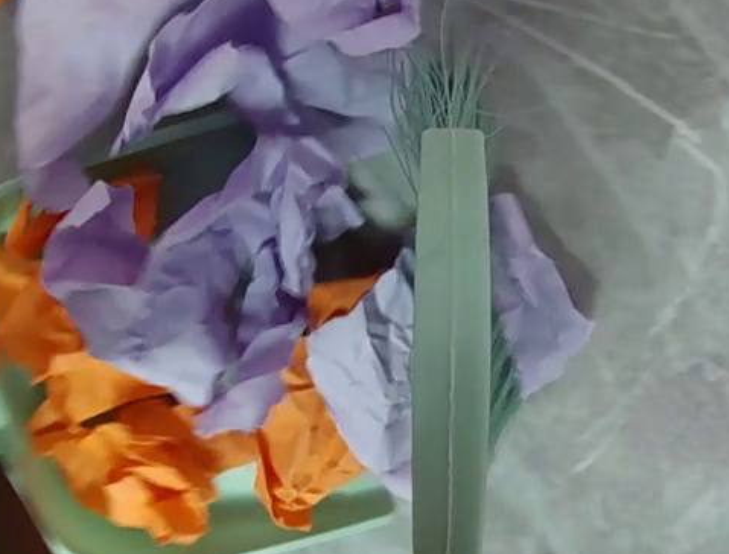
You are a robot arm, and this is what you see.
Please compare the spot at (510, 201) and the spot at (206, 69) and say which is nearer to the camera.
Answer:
The spot at (206, 69).
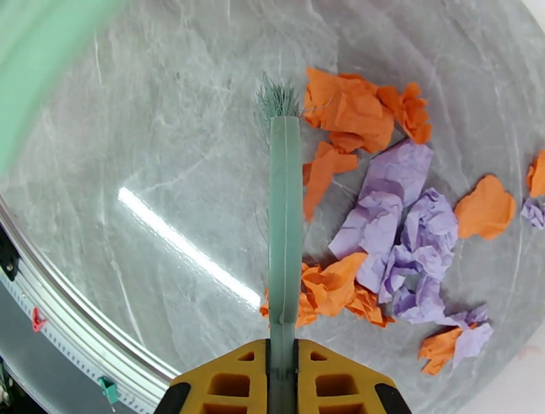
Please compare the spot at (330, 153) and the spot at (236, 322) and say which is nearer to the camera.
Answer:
The spot at (330, 153).
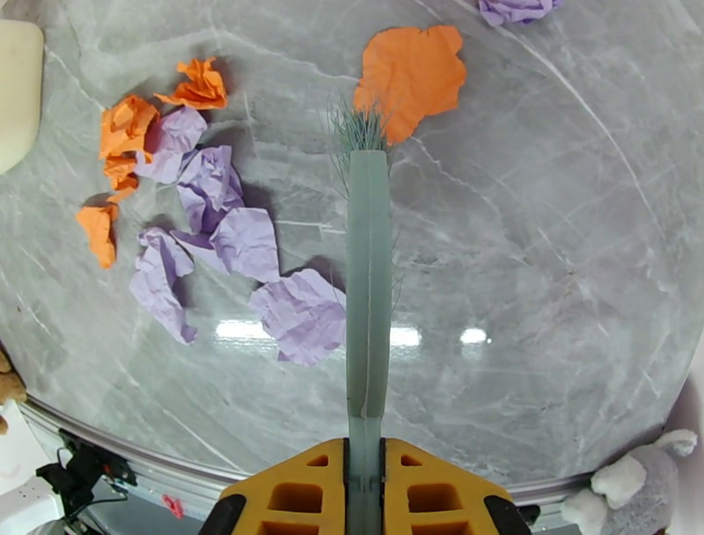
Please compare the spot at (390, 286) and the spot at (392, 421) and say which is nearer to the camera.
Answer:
The spot at (390, 286).
